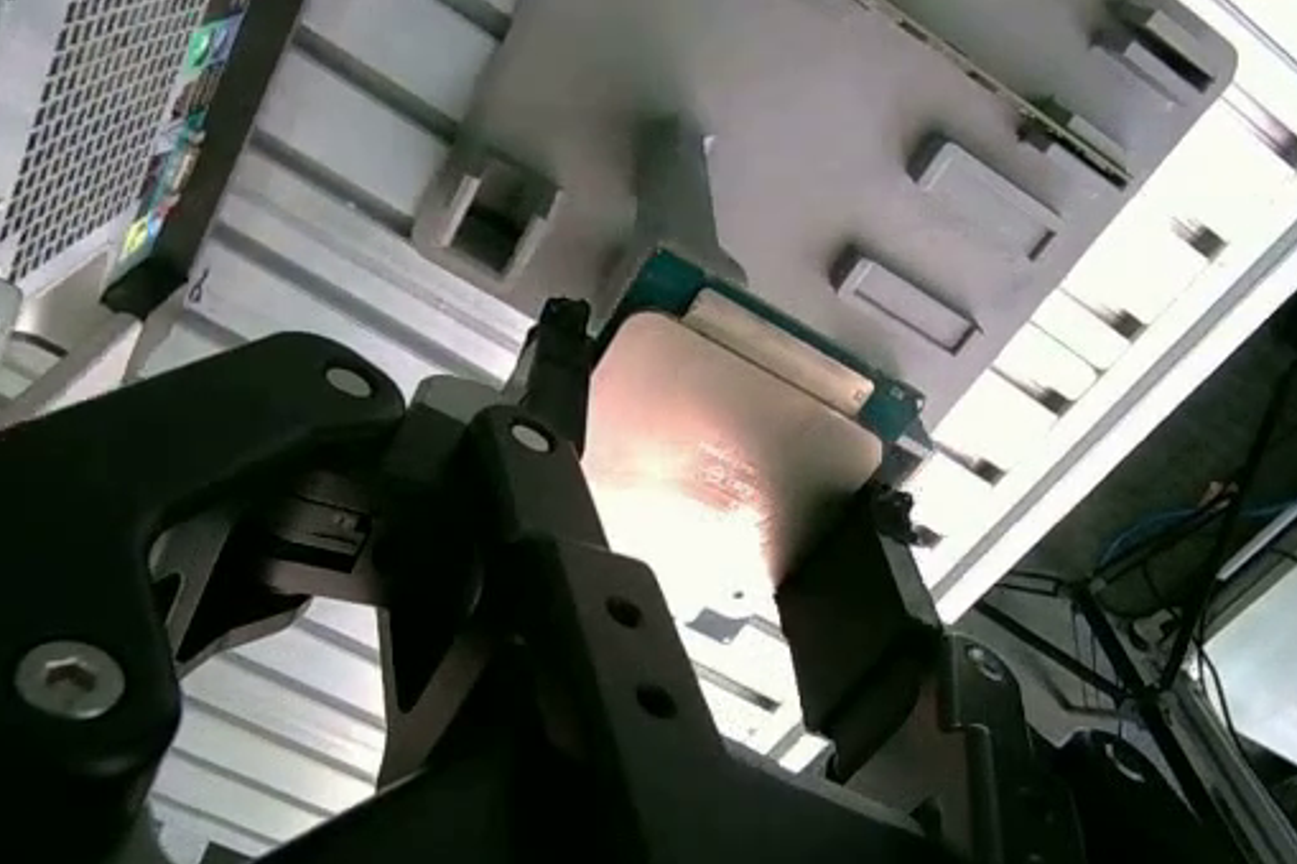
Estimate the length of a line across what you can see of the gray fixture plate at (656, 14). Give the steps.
True size ≈ 22.6 cm
Edges: (507, 33), (1124, 201)
Size in the image = √((1124 − 507)² + (201 − 33)²) = 639 px
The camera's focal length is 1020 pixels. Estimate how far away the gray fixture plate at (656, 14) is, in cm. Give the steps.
Distance = focal length × true size / size in the image = 1020 × 22.6 / 639 = 36.1 cm
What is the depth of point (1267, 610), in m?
1.353
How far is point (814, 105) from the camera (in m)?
0.347
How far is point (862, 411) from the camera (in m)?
0.140
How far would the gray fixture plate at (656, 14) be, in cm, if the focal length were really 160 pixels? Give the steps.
Distance = focal length × true size / size in the image = 160 × 22.6 / 639 = 5.7 cm
